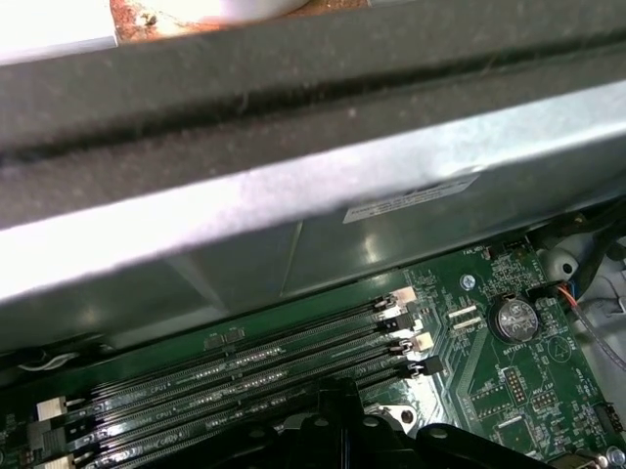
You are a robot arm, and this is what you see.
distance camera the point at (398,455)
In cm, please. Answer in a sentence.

The point at (398,455) sits about 8.1 centimetres away.

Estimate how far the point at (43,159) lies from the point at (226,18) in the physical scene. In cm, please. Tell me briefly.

~23.6 centimetres

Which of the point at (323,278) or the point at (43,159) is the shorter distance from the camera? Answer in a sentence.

The point at (43,159) sits closer.

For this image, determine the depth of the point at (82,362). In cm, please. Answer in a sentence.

I'd say 15.8 centimetres.

